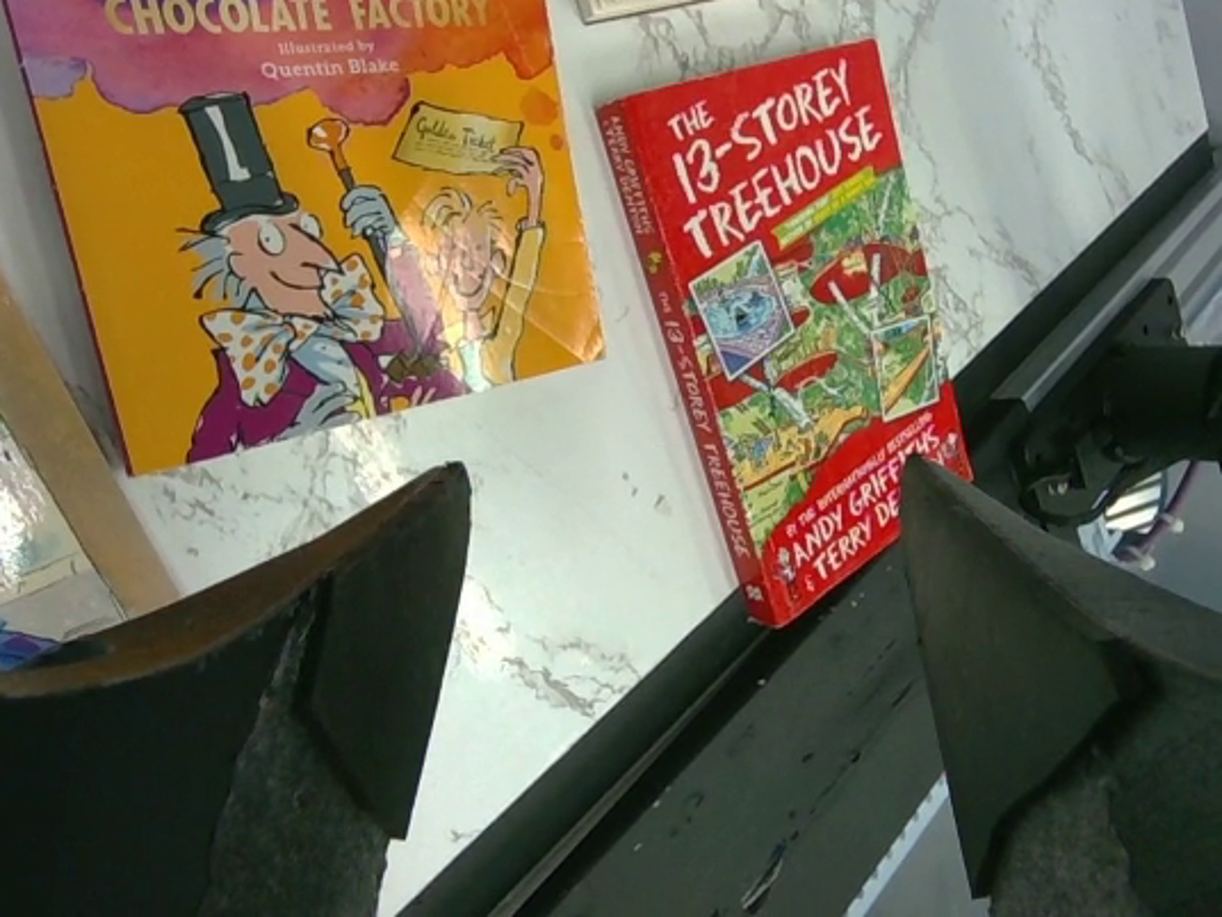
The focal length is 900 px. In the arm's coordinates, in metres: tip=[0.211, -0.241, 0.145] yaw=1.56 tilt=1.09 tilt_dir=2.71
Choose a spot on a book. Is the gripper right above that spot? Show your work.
Book: at (762, 176)
Spot straight below the gripper: (396, 463)
Error right in the image ≈ 0.126 m
Error up in the image ≈ 0.101 m
Image right, in the arm's axes = (cos(yaw), sin(yaw)) = (cos(1.56), sin(1.56)) = (0.011, 1.000)
Image up, in the arm's axes = (-sin(yaw), cos(yaw)) = (-1.000, 0.011)
Move = error right × image right + error up × image up = 0.126 × (0.011, 1.000) + 0.101 × (-1.000, 0.011) = (-0.100, 0.127) m
Goal = tip + move = (0.211, -0.241) + (-0.100, 0.127) = (0.111, -0.114) m
Length of the move = √((-0.100)² + 0.127²) = 0.162 m
Lined up (within 0.02 m)? 0.162 ≥ 0.02, so no
